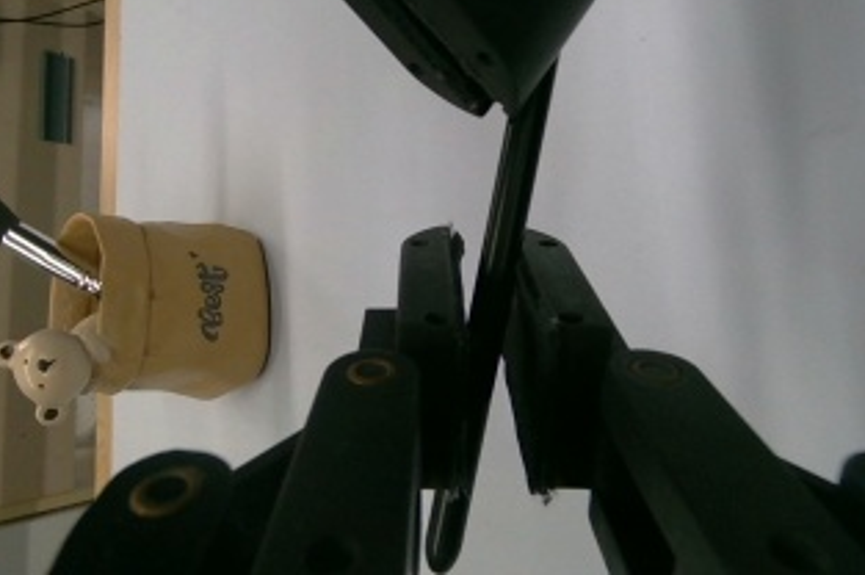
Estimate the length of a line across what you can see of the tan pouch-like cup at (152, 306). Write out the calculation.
Physical span ≈ 10.2 cm
Edge pixels: (50, 300), (268, 313)
Apparent span = sqrt((268 - 50)^2 + (313 - 300)^2) = 218 px
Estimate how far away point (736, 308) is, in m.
0.147
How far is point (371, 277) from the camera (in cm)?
24.0
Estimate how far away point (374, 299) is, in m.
0.238
